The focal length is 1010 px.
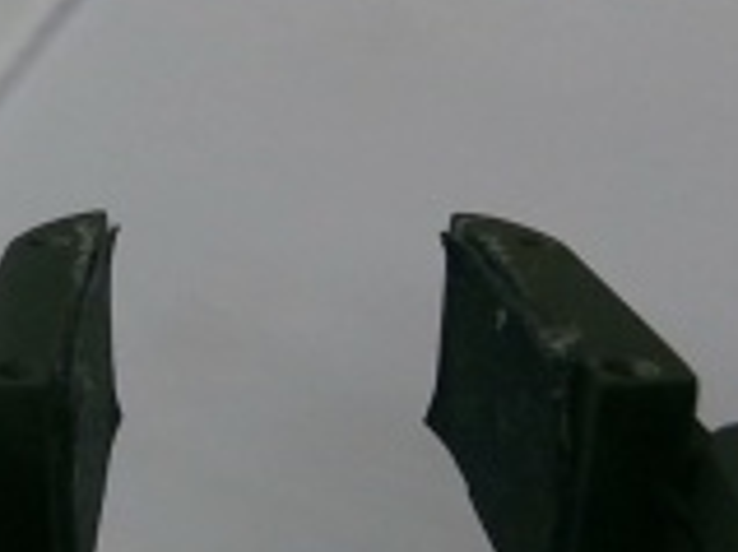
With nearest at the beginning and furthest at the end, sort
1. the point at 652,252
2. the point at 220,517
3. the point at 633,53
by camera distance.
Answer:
the point at 220,517
the point at 652,252
the point at 633,53

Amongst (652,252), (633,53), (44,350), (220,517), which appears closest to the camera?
(44,350)

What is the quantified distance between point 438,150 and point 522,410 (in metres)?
0.19

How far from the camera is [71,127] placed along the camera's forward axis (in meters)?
0.29

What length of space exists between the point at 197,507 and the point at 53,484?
0.14 metres

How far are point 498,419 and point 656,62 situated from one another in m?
0.22

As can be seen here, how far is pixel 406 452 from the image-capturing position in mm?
210

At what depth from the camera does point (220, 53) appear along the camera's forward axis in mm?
308

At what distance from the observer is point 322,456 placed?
21.0 cm

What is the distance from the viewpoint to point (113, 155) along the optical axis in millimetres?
280

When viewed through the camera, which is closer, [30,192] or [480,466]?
[480,466]

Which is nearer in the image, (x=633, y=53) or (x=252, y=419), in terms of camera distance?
(x=252, y=419)

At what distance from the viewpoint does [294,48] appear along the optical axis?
0.30 meters

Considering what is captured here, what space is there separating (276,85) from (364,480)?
13.4 cm

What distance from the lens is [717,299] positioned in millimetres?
230

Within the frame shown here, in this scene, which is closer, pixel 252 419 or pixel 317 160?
pixel 252 419

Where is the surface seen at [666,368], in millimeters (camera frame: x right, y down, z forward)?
(21, 7, 78)

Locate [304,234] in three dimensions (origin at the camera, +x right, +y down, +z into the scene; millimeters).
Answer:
(-17, -10, 253)

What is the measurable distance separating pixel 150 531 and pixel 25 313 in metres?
0.13

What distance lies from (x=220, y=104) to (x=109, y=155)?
0.117 ft

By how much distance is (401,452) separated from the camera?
0.21 metres

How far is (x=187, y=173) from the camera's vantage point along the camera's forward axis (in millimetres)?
272

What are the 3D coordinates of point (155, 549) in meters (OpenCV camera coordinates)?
(-0.043, 0.055, 0.198)
